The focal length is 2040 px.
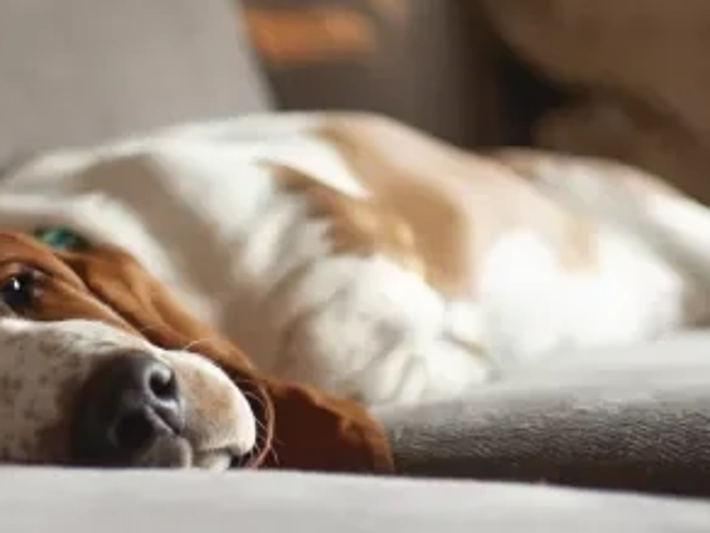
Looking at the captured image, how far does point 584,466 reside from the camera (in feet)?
3.77

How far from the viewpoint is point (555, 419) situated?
3.96ft

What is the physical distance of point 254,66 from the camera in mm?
2200

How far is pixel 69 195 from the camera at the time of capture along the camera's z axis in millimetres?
1530

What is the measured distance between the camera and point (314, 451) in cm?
119

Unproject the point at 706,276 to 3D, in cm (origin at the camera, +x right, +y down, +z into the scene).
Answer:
(34, 1, 202)

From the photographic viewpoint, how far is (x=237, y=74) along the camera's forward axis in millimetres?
2046

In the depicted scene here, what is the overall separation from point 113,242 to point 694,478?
0.53m

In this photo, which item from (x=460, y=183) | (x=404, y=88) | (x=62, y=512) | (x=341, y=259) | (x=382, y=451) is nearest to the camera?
(x=62, y=512)

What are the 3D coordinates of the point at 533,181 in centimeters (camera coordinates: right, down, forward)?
(18, -8, 204)

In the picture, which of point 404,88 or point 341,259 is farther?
point 404,88

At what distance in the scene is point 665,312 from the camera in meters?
1.97

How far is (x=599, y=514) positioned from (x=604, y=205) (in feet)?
3.87

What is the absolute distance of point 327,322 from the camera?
149 cm

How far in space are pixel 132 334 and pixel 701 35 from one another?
1.28 metres

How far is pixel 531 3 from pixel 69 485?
1.53 m

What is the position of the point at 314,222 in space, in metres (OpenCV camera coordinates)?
(-0.03, -0.03, 1.57)

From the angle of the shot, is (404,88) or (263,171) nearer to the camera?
(263,171)

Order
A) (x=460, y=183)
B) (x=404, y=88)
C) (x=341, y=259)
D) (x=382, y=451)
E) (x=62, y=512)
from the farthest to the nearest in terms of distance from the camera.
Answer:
(x=404, y=88) > (x=460, y=183) > (x=341, y=259) > (x=382, y=451) > (x=62, y=512)

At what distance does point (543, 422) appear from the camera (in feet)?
3.97

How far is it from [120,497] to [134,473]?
9cm

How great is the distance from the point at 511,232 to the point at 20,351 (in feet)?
2.39

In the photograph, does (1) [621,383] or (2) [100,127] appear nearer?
(1) [621,383]
